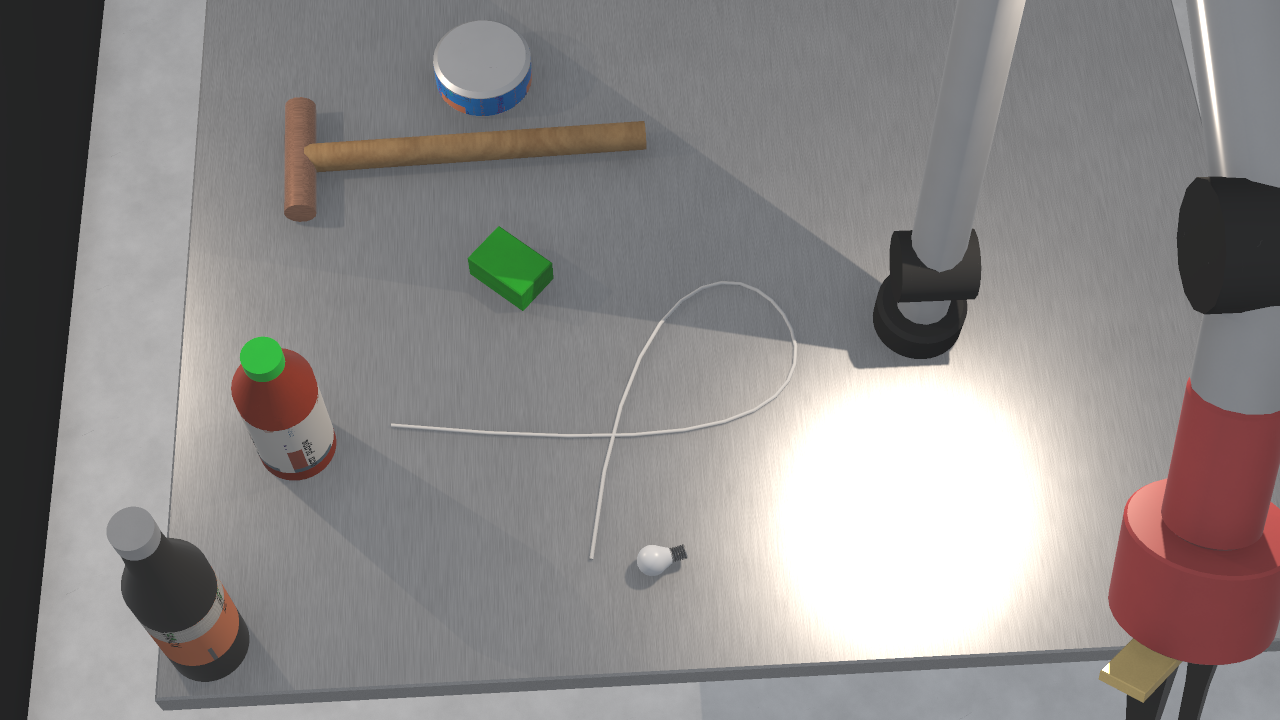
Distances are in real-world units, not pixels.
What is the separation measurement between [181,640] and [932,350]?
0.621m

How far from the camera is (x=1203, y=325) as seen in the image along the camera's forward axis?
72.1 centimetres

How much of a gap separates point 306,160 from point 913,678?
3.127 ft

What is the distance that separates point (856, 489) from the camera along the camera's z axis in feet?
4.422

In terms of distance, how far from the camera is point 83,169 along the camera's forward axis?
7.437 ft

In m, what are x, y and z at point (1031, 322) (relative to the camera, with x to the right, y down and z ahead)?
(0.323, -0.031, 1.418)

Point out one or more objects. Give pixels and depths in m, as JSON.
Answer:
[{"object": "block", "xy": [510, 268], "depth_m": 1.405}]

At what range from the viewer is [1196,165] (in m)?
1.490

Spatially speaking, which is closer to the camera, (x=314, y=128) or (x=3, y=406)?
(x=314, y=128)

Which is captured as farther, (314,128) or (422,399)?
(314,128)

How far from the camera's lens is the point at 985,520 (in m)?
1.337

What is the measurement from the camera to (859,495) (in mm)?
1346

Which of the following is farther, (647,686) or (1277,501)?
(647,686)

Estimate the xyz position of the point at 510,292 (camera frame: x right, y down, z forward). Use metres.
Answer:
(-0.106, -0.055, 1.404)

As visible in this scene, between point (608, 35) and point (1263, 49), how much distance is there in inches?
36.14

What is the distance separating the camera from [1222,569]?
0.747 meters

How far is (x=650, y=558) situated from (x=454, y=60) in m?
0.485

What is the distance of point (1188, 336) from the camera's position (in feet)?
4.635
